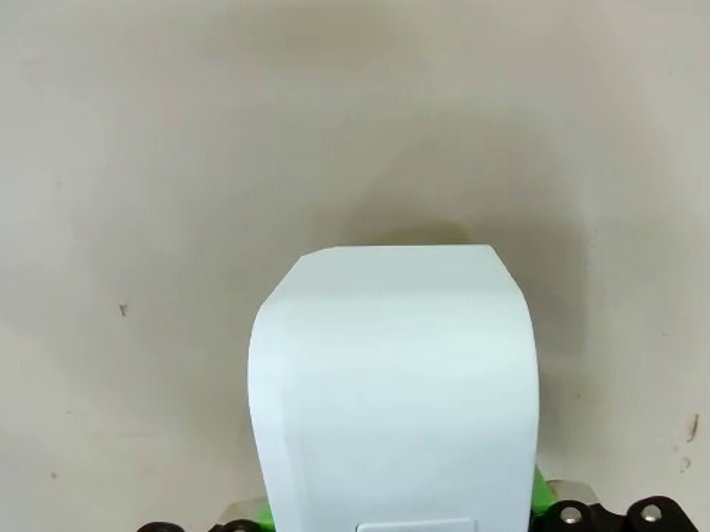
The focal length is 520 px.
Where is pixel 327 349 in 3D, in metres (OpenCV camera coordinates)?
(-0.004, 0.013, 0.081)

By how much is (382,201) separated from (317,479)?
0.263 ft

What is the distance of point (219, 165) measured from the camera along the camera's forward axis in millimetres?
145

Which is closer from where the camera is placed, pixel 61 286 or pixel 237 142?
pixel 237 142

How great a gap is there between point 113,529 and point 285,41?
0.204 meters

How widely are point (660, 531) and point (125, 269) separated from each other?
0.162m

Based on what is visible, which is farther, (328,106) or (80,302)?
(80,302)

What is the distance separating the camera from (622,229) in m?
0.134

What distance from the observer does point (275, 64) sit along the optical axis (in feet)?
0.446

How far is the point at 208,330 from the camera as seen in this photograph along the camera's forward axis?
0.159m

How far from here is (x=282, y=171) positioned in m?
0.143

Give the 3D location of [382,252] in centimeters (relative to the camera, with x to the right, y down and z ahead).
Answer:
(0.6, -0.3, 11.5)

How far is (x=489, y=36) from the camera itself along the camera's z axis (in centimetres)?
12.7

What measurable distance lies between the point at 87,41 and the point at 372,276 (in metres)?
0.121

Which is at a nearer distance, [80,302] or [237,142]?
[237,142]

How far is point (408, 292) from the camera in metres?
0.088

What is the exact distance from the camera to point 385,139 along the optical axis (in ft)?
0.450

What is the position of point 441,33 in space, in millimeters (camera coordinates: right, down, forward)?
(23, -62, 129)

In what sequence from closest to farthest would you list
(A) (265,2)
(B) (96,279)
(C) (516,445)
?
(C) (516,445) → (A) (265,2) → (B) (96,279)

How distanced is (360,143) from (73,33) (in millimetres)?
100

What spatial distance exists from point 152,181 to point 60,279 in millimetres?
53

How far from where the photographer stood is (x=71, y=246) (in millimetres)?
158

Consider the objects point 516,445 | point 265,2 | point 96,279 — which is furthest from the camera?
point 96,279
